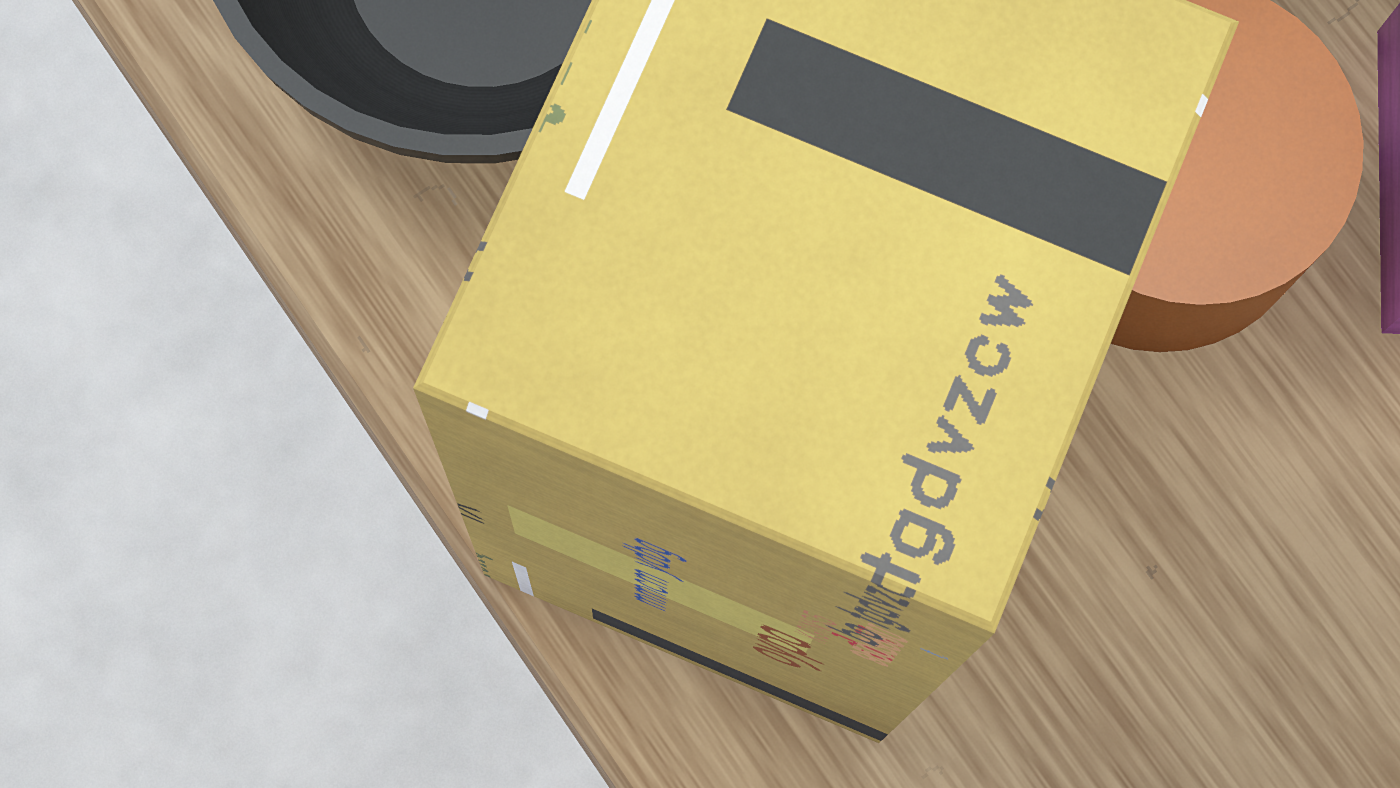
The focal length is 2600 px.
depth to the box @ (808, 321) - 10 inches.
less depth (the surface at (956, 69) vs the surface at (1195, 154)) - The surface at (956, 69).
distance camera to the surface at (1243, 91) - 15 inches.
how much farther the surface at (542, 705) is than the surface at (886, 379) - 35 inches.
distance from camera to the surface at (1106, 689) - 15 inches.
lens-to-surface at (693, 661) distance - 15 inches.
